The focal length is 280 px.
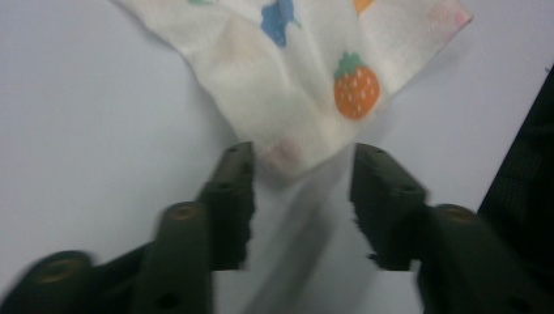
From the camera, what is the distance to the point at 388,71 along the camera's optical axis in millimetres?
140

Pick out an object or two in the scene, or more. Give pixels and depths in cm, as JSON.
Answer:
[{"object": "fruit-print baby trousers", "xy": [307, 85], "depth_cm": 13.8}]

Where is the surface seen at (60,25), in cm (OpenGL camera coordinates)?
(-12.2, 7.4, -15.9)

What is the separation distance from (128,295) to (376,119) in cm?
12.1

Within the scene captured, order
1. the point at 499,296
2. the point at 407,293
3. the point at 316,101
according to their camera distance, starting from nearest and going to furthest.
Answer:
the point at 499,296, the point at 407,293, the point at 316,101

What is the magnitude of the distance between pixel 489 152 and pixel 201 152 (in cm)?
13.5

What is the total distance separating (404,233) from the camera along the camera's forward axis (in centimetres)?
7.5

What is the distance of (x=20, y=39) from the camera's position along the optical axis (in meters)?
0.157

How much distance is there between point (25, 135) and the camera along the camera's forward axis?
0.140 meters

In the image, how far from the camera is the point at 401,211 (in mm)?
73

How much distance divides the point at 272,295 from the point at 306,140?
0.225 ft

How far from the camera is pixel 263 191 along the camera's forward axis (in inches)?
5.06

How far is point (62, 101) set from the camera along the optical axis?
0.145 metres

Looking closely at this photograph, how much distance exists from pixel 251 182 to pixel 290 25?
0.090 metres

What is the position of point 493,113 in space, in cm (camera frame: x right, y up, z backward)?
(10.5, 2.2, -13.7)

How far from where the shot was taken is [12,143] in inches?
5.47

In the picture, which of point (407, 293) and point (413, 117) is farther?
point (413, 117)

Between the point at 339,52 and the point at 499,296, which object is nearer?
the point at 499,296
